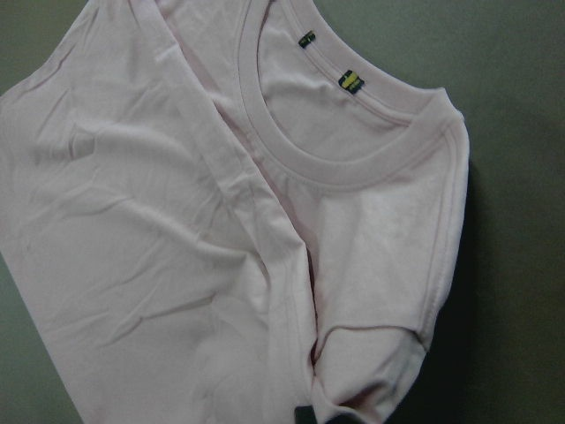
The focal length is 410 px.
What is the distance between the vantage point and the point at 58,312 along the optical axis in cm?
38.2

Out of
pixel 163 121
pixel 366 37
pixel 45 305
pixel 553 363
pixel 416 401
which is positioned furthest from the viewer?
pixel 45 305

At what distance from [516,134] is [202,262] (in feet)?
0.77

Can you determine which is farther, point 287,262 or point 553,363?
point 287,262

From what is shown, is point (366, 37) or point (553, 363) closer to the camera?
point (553, 363)

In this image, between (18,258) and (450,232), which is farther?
(18,258)

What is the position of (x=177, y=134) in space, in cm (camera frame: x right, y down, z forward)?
(-8.8, -6.3, 33.9)

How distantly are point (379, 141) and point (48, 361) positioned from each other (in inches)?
14.19

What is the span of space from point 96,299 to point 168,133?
162 millimetres

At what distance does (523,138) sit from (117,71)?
331 mm

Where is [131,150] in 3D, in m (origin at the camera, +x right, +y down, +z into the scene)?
(-0.133, -0.053, 0.358)

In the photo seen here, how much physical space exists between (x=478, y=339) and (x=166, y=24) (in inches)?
13.40

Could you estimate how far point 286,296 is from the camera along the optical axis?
28.2 cm

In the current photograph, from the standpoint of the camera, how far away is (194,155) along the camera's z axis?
0.33 meters

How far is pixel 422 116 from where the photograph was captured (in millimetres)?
264

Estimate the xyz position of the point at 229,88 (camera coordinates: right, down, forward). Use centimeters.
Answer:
(-4.2, -9.6, 32.3)

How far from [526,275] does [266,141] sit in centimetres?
19.1

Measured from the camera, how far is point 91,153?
0.38m

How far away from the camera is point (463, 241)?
0.25m

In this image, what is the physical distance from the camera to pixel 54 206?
394 millimetres

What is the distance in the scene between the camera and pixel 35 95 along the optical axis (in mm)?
413

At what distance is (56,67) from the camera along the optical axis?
404mm

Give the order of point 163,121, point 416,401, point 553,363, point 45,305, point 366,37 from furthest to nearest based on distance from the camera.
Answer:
1. point 45,305
2. point 163,121
3. point 366,37
4. point 416,401
5. point 553,363
